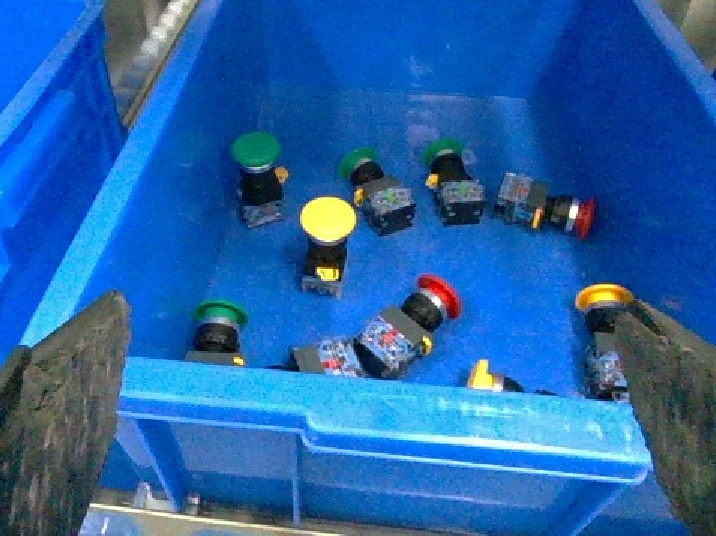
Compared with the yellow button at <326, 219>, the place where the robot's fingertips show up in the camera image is lower.
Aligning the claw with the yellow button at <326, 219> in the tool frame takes 0.2 cm right and 17.0 cm down.
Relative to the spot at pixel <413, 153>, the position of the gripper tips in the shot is lower.
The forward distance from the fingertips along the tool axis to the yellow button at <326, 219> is 28.7 cm.
